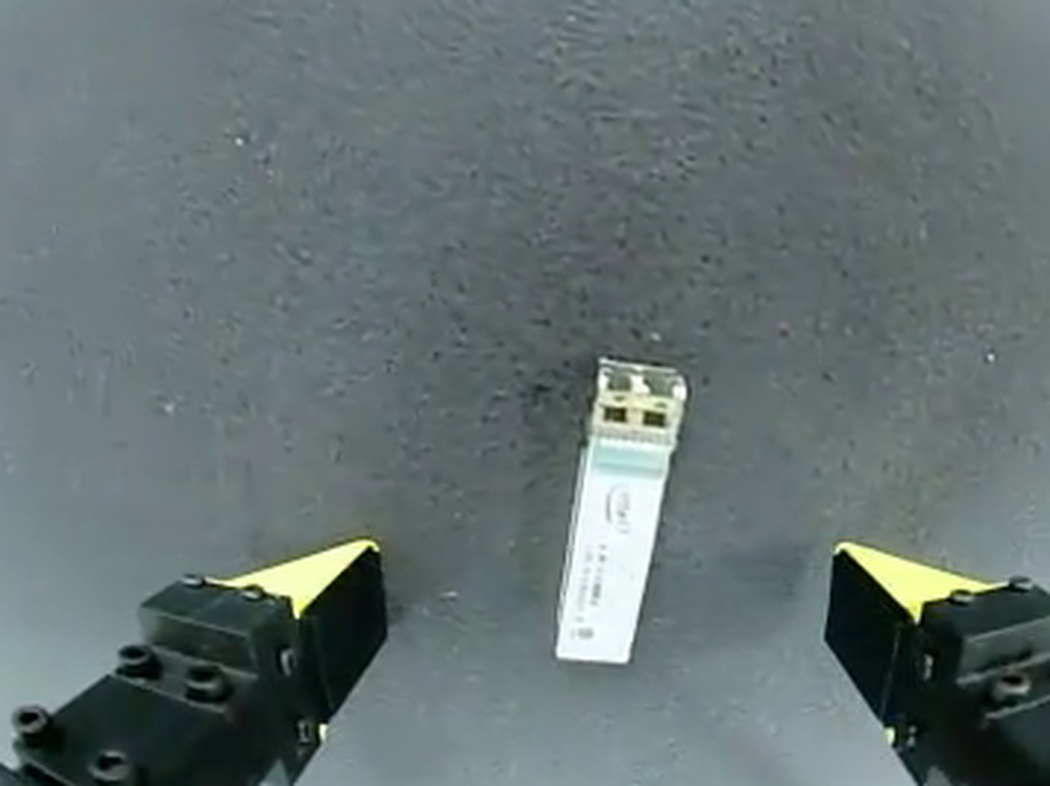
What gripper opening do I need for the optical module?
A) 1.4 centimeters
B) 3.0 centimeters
A) 1.4 centimeters
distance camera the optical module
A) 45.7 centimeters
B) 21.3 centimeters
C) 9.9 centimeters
C) 9.9 centimeters
